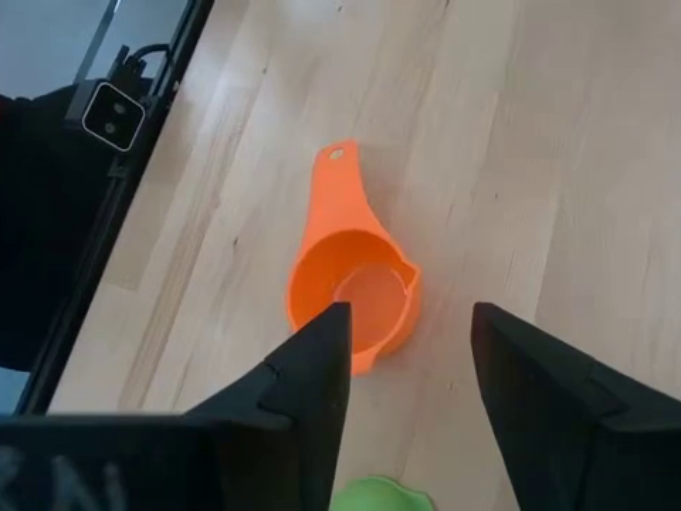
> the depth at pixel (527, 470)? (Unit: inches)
3 inches.
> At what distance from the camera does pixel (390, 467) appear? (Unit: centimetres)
24 centimetres.
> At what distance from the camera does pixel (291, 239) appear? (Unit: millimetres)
315 millimetres.
